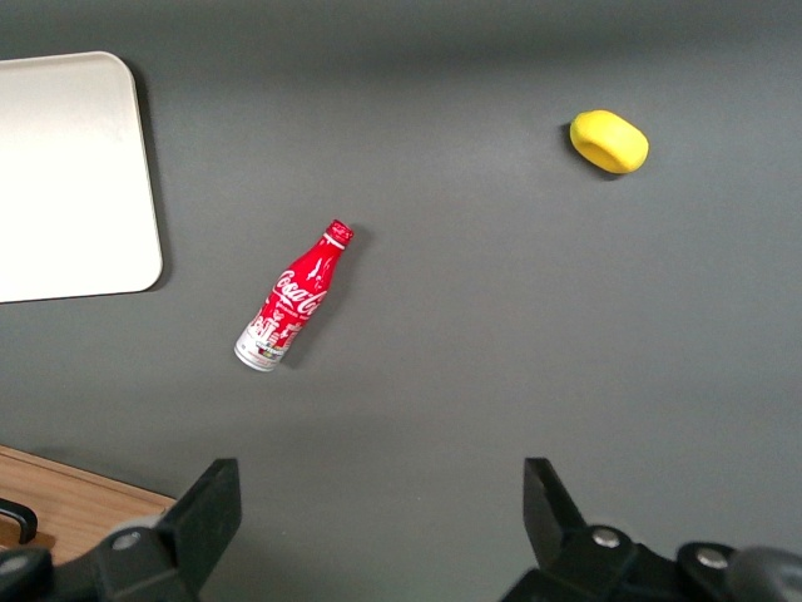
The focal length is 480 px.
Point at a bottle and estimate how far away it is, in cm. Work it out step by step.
Pixel: (290, 301)
Opposite edges: (247, 365), (345, 226)
Size in the image = √((345 - 247)² + (365 - 226)²) = 170 px
True size ≈ 18.9 cm
Distance = focal length × true size / size in the image = 480 × 18.9 / 170 = 53.4 cm
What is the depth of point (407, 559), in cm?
61.1
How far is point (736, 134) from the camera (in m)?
0.54
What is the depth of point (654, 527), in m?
0.60
